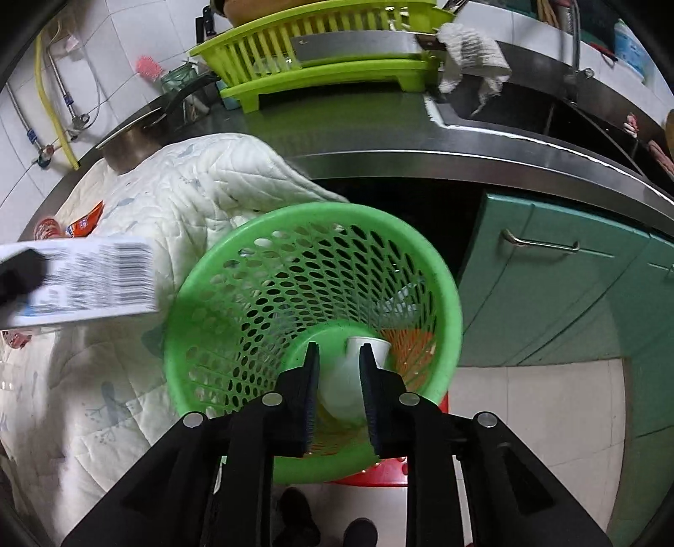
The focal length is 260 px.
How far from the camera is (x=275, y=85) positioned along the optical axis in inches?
13.40

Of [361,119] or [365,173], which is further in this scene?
[361,119]

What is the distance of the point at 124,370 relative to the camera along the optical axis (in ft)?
0.536

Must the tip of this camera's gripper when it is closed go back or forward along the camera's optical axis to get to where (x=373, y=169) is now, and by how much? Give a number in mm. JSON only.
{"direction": "forward", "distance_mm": 105}

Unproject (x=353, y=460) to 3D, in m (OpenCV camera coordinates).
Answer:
(0.011, 0.111, 0.138)

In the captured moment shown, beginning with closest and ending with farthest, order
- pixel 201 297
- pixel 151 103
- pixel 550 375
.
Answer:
pixel 201 297, pixel 151 103, pixel 550 375

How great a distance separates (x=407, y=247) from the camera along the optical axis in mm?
234

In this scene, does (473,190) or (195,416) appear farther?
(473,190)

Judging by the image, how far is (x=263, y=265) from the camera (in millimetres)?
317

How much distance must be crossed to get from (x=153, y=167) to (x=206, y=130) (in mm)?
132

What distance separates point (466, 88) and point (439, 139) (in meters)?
0.140

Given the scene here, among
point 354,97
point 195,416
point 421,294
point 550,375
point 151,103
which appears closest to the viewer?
point 195,416

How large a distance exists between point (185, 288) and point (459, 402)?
0.828m

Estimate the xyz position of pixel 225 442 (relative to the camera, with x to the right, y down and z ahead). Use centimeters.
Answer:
(-3.4, 4.8, 6.4)

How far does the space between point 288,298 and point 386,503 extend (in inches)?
29.22

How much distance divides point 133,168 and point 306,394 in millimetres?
601

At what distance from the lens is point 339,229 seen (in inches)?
11.28

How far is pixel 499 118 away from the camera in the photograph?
24.4 centimetres

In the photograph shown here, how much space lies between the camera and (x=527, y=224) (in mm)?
239

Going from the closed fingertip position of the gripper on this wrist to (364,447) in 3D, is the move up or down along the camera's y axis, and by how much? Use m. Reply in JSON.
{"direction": "down", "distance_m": 0.068}

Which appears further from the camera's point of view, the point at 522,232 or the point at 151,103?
the point at 151,103

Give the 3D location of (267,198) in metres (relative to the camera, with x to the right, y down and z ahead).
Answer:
(-0.079, -0.101, 0.279)

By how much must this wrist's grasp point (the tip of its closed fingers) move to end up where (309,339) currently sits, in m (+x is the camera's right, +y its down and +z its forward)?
(-0.047, 0.057, 0.319)

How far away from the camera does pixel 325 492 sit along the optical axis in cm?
64.5

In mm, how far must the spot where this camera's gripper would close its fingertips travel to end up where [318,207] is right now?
190

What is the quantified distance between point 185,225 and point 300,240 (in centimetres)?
13.7

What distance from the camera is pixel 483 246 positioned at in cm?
29.1
